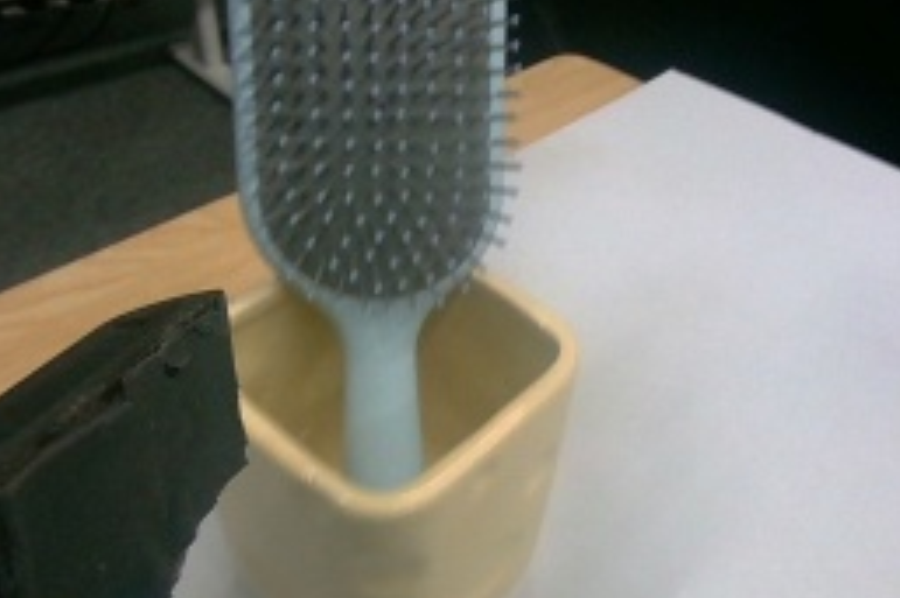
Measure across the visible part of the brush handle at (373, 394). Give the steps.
Physical size: about 2.1 cm
Edge pixels: (346, 394), (420, 396)
Size in pixels = sqrt((420 - 346)^2 + (396 - 394)^2) = 74 px
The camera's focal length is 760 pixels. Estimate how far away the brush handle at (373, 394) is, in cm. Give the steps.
Depth = focal length * physical size / size in pixels = 760 * 2.1 / 74 = 21.6 cm
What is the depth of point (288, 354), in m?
0.227
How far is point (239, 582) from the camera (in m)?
0.260
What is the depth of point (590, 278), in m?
0.403
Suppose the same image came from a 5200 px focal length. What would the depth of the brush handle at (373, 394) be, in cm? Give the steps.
Depth = focal length * physical size / size in pixels = 5200 * 2.1 / 74 = 147.6 cm
